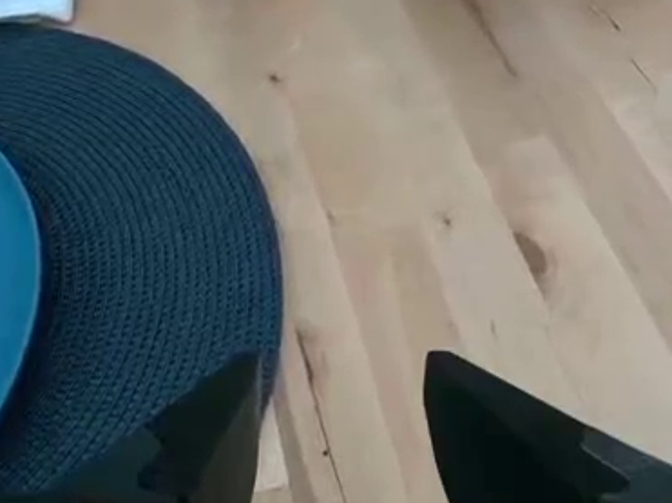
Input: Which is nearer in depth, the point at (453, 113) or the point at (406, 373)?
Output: point at (406, 373)
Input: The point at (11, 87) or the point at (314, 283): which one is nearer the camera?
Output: point at (314, 283)
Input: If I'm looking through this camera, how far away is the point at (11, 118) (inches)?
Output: 12.4
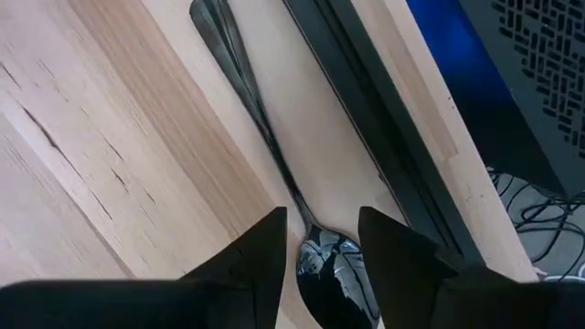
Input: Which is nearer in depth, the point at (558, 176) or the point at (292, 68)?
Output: point at (292, 68)
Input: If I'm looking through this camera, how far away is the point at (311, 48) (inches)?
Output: 5.1
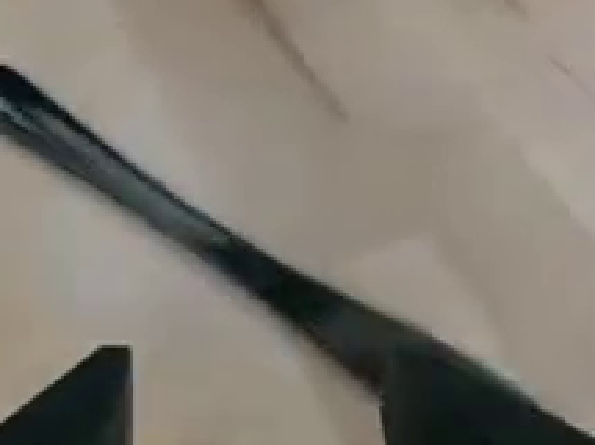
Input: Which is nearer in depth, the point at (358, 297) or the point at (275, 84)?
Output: point at (358, 297)
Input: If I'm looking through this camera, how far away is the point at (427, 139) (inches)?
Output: 10.4
